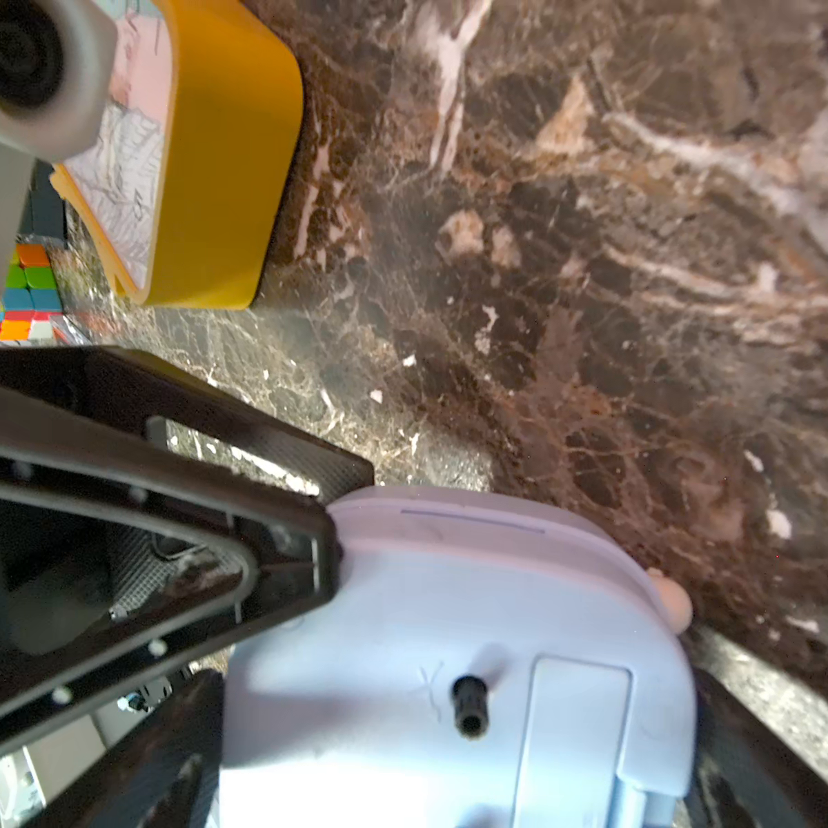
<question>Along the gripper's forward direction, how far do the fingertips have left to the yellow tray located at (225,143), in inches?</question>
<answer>about 4.4 inches</answer>
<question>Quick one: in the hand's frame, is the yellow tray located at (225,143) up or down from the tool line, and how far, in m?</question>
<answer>up by 0.097 metres</answer>
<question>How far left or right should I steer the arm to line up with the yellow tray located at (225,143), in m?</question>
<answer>left by 0.073 metres</answer>
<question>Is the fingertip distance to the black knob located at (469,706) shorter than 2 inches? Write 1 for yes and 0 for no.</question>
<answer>1</answer>
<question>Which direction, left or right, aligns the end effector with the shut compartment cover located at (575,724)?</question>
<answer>right</answer>
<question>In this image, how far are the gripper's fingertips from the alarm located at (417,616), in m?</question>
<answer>about 0.027 metres</answer>
